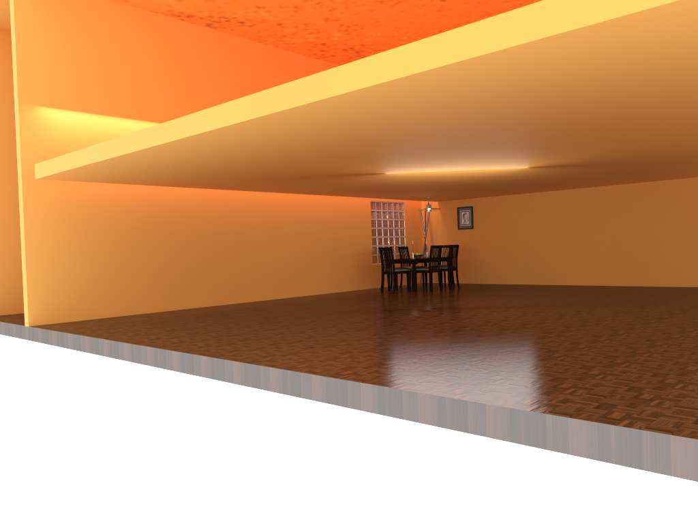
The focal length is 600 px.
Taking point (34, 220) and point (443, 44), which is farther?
point (34, 220)

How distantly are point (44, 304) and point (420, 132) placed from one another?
17.0 ft

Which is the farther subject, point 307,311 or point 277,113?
point 307,311

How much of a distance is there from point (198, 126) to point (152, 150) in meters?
0.88

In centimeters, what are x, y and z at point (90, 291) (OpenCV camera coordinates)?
(-332, 38, 778)

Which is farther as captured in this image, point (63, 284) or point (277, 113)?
point (63, 284)

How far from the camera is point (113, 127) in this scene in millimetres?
8020

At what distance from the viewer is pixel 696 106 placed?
4.27 m

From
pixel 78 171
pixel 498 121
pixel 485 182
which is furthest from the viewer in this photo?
pixel 485 182

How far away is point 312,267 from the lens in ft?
34.9

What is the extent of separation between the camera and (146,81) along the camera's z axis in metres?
8.38

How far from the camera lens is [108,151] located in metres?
5.65

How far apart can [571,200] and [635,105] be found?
6900 mm

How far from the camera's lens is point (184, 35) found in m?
8.82

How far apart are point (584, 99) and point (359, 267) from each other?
7.80m

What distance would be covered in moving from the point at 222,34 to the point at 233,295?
13.2ft

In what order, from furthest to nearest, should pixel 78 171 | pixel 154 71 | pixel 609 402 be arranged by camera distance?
pixel 154 71 → pixel 78 171 → pixel 609 402

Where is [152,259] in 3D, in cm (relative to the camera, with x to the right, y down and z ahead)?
(-274, -3, 841)

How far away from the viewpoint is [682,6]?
7.92 ft

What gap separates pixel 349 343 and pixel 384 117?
1904mm

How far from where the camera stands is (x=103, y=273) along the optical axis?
7902 millimetres

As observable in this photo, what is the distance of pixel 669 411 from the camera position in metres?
2.77

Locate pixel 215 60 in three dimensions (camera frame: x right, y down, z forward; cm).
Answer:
(-203, -307, 921)
